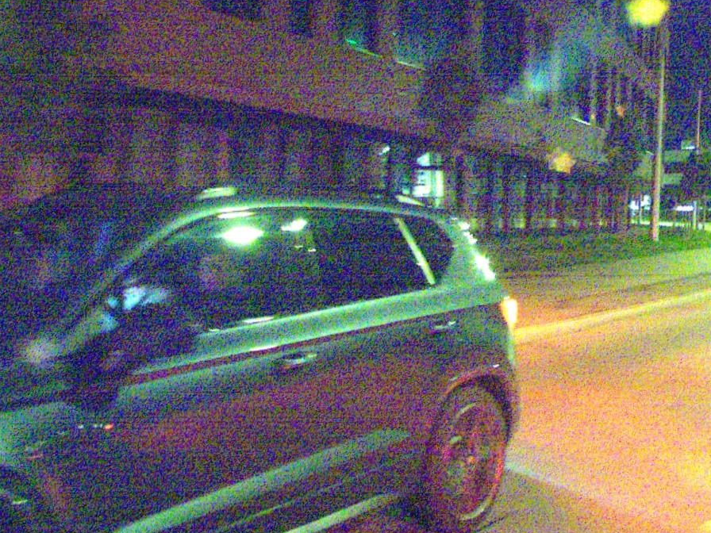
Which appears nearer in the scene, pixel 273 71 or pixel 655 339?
pixel 655 339

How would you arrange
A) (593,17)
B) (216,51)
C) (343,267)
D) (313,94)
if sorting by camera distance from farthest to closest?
1. (593,17)
2. (313,94)
3. (216,51)
4. (343,267)

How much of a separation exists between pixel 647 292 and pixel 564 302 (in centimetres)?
246

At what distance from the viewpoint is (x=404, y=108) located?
2041 centimetres

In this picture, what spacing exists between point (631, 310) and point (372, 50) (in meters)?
9.77

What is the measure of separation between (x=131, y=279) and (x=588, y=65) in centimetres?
3103

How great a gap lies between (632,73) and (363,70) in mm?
23455

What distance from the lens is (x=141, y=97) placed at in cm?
1594

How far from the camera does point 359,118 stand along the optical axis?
69.7 ft

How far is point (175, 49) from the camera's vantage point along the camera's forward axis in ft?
46.8

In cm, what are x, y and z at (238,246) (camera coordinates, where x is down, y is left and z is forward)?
(-8, 50, 332)

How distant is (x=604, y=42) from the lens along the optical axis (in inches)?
1321

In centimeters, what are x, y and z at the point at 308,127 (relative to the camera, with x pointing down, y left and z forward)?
(-349, 126, 2043)

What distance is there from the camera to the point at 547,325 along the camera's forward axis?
9.85m

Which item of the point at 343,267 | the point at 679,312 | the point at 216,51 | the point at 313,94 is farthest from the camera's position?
the point at 313,94

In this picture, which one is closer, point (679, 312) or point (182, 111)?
point (679, 312)

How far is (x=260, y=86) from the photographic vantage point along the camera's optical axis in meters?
16.1

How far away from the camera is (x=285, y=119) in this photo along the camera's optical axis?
1948cm

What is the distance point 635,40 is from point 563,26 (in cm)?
1095

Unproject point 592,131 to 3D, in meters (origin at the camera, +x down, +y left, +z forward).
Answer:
(-5.20, -9.16, 32.58)

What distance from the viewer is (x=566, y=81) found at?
30.3m

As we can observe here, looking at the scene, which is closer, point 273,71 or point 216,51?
point 216,51

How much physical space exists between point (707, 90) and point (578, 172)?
2745cm
